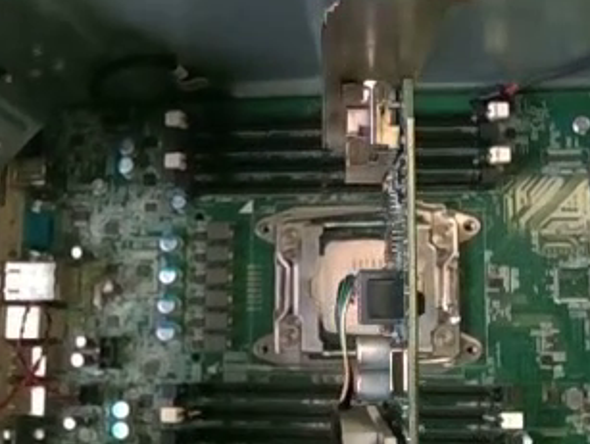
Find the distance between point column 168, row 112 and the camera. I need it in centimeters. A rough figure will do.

Approx. 36 cm.

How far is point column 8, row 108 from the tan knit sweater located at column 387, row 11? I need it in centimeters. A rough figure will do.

Tan knit sweater not found.

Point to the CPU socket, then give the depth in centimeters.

column 302, row 279, 35 cm

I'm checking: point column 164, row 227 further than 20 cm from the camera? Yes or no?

Yes.

